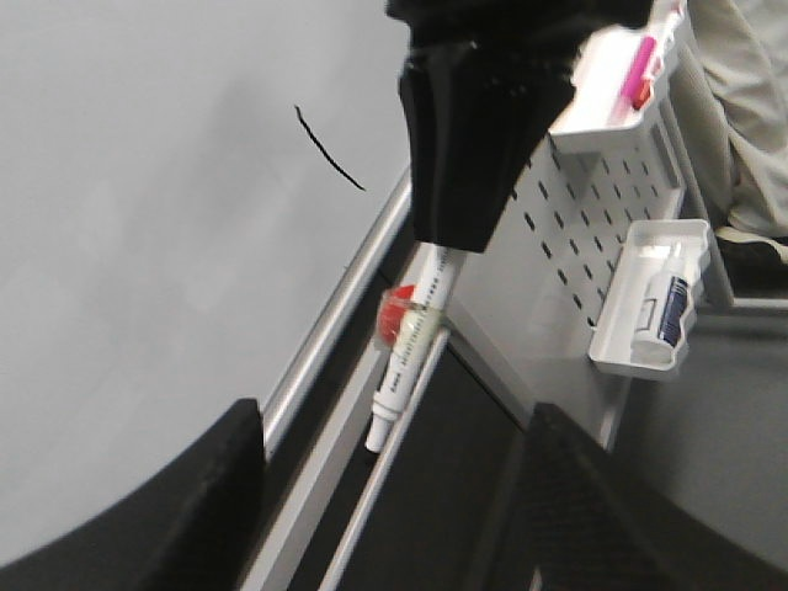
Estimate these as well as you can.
[request] If the whiteboard at 136,246 were pushed sideways toward the image's middle, would it go right or left?
[reply] right
[request] Suppose a half-photo thumbnail must exclude the part of the whiteboard at 136,246. Which half, left or right, should it show?
[reply] right
